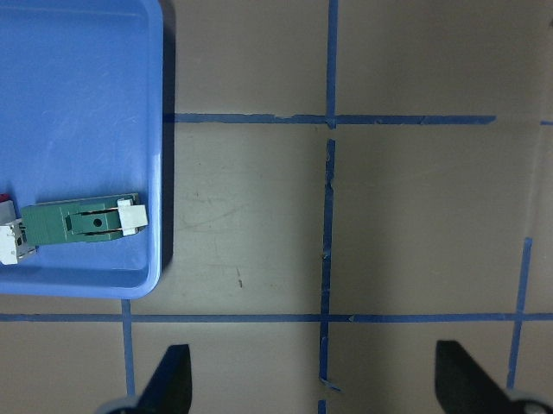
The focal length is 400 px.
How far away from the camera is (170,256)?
0.47 metres

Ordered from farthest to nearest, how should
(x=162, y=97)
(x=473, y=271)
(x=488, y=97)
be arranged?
1. (x=473, y=271)
2. (x=488, y=97)
3. (x=162, y=97)

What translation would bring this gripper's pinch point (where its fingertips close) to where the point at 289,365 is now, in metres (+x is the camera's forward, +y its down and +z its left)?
(0.340, 0.138, -0.001)

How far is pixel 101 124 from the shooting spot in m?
0.44

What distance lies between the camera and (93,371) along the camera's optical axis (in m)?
0.50

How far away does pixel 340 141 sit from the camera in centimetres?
45.1

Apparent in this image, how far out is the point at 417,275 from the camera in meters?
0.48

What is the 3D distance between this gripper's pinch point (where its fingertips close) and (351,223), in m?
0.32

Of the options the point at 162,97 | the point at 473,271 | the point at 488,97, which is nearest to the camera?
the point at 162,97

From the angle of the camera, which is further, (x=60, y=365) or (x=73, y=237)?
(x=60, y=365)

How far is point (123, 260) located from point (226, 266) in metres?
0.12

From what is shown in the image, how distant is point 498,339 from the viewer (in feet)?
1.63

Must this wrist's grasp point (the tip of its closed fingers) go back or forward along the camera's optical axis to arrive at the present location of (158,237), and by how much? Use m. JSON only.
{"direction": "forward", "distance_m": 0.280}

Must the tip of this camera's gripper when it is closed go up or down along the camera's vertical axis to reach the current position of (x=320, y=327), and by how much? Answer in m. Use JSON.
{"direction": "down", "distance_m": 0.088}

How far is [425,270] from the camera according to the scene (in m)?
0.48

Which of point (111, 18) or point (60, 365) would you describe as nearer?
point (111, 18)

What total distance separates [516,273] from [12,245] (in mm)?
577

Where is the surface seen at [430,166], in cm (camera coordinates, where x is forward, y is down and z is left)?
(45.7, -4.9, -17.3)

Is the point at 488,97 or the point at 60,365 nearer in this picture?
the point at 488,97

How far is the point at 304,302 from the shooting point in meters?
0.48

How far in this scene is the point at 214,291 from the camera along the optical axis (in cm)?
48.1

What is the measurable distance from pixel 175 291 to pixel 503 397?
416mm

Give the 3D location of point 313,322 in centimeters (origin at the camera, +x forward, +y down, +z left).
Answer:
(49.0, 13.9, -4.2)

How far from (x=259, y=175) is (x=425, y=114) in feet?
0.65

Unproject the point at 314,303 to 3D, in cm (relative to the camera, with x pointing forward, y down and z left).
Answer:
(48.5, 11.5, -4.4)

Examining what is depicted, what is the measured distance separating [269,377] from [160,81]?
0.37m

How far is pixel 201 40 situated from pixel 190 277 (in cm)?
26.7
